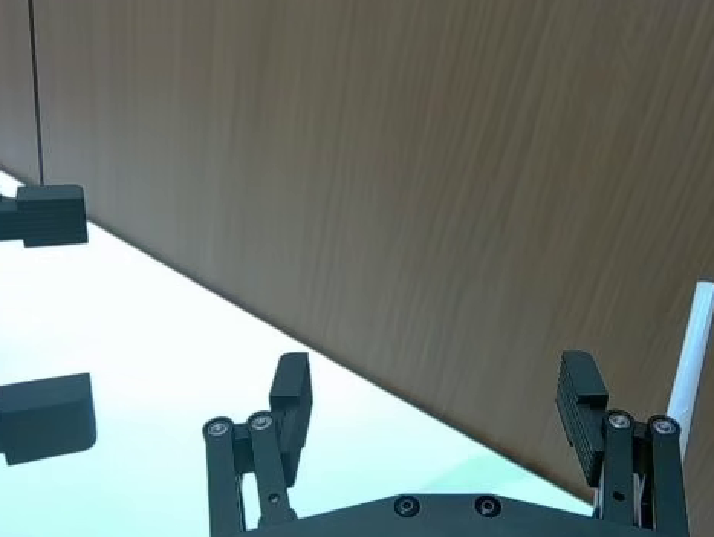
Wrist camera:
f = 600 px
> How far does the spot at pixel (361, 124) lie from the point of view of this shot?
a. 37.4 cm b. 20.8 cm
a
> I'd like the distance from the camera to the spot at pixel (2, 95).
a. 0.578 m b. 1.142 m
a
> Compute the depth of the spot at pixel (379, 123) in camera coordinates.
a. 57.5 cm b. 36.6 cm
b
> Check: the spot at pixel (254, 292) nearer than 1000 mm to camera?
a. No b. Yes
b
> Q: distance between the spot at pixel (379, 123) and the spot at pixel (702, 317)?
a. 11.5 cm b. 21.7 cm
b
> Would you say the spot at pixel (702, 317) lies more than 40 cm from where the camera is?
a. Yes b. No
b
